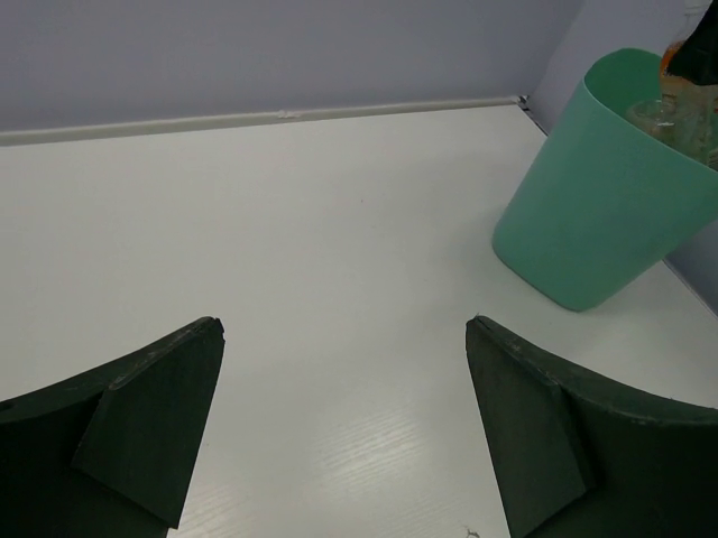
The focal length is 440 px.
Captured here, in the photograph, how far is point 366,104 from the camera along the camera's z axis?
79.1 cm

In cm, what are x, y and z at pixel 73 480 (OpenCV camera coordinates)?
(-4.9, 3.5, 7.4)

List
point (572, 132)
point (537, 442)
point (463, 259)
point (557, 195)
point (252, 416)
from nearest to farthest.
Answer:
point (537, 442) < point (252, 416) < point (572, 132) < point (557, 195) < point (463, 259)

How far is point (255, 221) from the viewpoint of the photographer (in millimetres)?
576

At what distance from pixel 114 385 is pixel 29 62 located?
0.631 meters

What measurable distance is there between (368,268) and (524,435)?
0.477m

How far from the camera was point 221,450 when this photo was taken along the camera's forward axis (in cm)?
41.0

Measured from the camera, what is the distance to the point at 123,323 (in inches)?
18.06

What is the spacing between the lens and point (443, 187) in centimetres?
70.3

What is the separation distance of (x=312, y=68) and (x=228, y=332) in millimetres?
448

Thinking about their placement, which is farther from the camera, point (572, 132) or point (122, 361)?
point (572, 132)

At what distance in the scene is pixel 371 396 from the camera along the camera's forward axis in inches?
18.68

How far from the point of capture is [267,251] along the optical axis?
21.76 inches

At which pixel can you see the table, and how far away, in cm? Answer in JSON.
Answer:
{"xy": [344, 325], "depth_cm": 51.7}

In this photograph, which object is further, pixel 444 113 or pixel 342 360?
pixel 444 113

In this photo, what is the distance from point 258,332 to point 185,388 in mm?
375

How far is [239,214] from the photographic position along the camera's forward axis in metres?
0.576

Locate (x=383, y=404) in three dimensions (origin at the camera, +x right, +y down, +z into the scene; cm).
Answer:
(2.2, 13.8, 47.2)
